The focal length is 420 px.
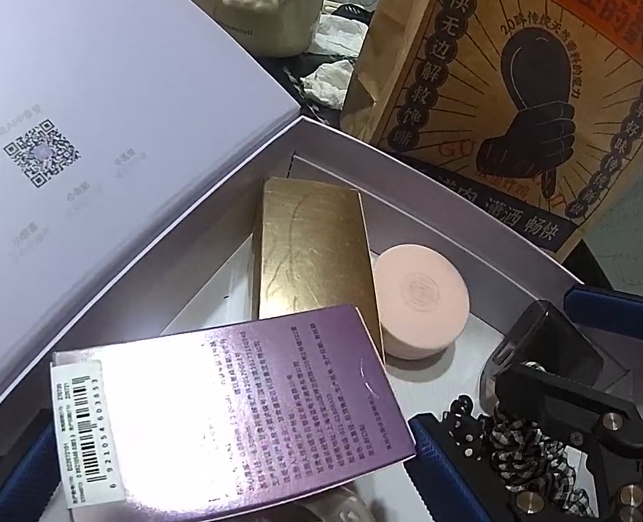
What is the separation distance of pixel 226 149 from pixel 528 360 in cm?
15.2

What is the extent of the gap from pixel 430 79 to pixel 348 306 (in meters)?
0.109

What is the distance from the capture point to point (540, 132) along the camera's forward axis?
0.177m

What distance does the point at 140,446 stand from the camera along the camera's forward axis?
0.083m

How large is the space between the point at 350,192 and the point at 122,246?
10.4 cm

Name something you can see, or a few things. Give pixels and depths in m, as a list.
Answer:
- open white box [474,216]: 0.179 m
- purple carton [229,420]: 0.094 m
- gold carton [314,250]: 0.158 m
- pink round case [423,301]: 0.178 m

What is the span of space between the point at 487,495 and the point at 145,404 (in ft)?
0.269

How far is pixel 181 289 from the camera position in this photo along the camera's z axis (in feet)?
0.501

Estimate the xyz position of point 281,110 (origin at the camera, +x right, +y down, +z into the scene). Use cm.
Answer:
(-1.6, -6.6, 17.4)

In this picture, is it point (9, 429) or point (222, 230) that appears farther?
point (222, 230)

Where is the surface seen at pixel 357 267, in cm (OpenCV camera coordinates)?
(1.4, 0.2, 15.9)

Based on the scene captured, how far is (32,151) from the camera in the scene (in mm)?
100

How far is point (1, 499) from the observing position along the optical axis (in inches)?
2.10

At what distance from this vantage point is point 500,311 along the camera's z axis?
20.1 cm

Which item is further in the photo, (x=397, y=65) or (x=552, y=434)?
(x=397, y=65)

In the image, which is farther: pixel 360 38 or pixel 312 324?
pixel 360 38

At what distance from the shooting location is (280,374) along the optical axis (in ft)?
0.345

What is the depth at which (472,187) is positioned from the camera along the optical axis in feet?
0.671
